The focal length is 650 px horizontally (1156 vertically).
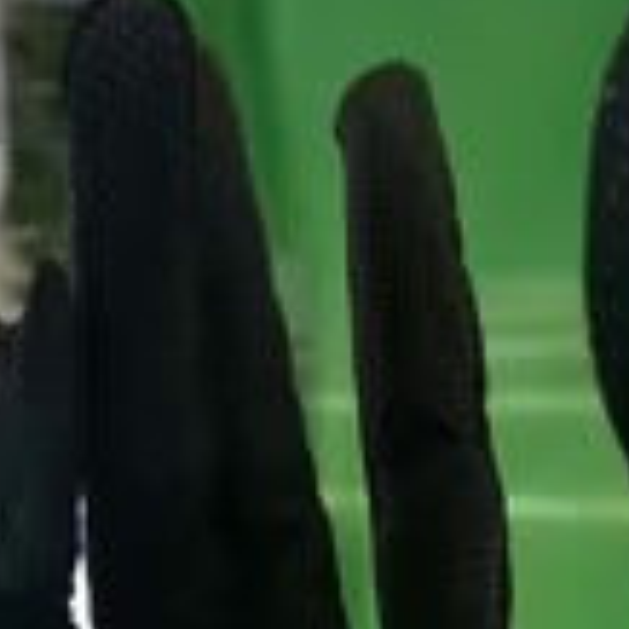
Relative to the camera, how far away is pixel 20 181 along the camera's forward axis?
8.408 ft

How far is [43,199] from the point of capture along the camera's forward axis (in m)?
2.581

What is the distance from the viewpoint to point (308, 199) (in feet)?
3.751

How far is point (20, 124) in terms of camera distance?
2.563 m

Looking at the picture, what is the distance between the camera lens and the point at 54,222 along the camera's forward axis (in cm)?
259.1
